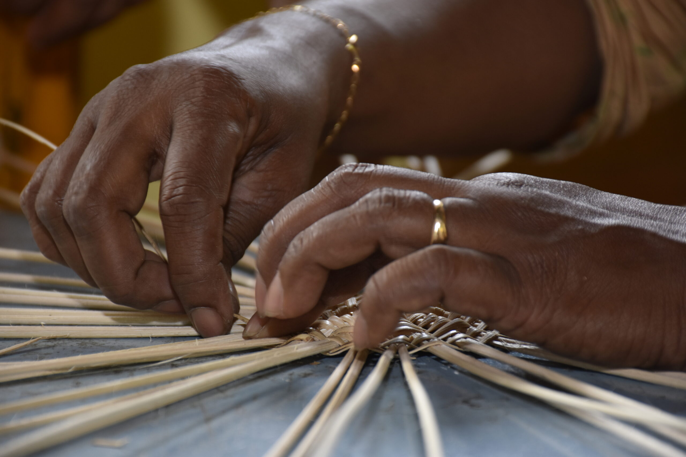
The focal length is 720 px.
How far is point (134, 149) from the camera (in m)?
0.313
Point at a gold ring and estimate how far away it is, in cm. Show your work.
Location: (438, 224)
Endpoints: (438, 244), (439, 200)
Size in pixels = √((439 - 438)² + (244 - 200)²) = 44 px
Actual size ≈ 1.6 cm
Distance = focal length × actual size / size in pixels = 720 × 1.6 / 44 = 26.2 cm
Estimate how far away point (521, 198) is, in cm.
27.8
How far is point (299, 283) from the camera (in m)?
0.276
